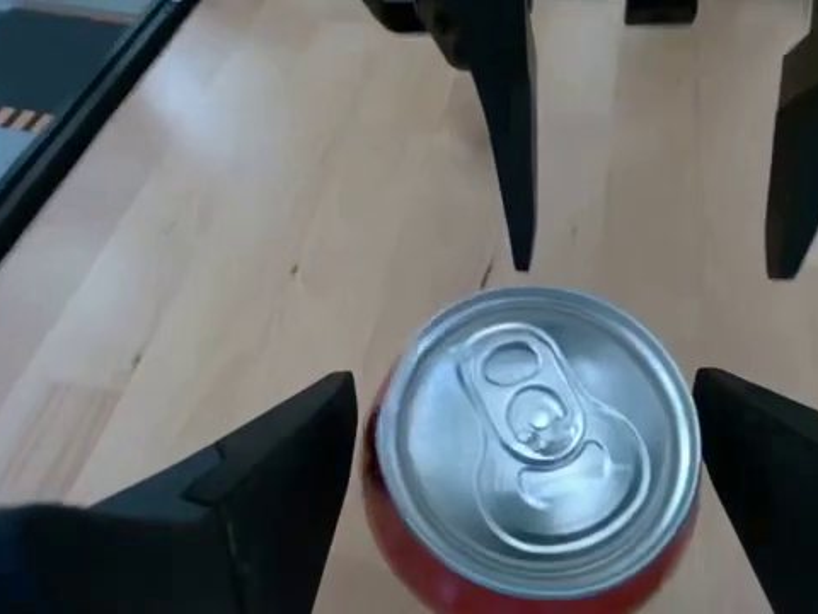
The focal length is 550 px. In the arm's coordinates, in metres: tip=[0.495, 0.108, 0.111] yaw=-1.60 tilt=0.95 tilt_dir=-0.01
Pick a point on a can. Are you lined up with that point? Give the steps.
Can: at (530, 459)
Where the gripper would land if it went straight down: (523, 399)
Gap right in the picture ~ 0.000 m
Gap up in the picture ~ -0.018 m
Picture right, in the arm's axes = (cos(yaw), sin(yaw)) = (cos(-1.60), sin(-1.60)) = (-0.029, -1.000)
Picture up, in the arm's axes = (-sin(yaw), cos(yaw)) = (1.000, -0.029)
Move = gap right * picture right + gap up * picture up = 0.000 * (-0.029, -1.000) + (-0.018) * (1.000, -0.029) = (-0.018, 0.001) m
New position = tip + move = (0.495, 0.108) + (-0.018, 0.001) = (0.477, 0.109) m
Length of the move = sqrt((-0.018)**2 + 0.001**2) = 0.018 m
Lined up (within 0.02 m)? 0.018 < 0.02, so yes
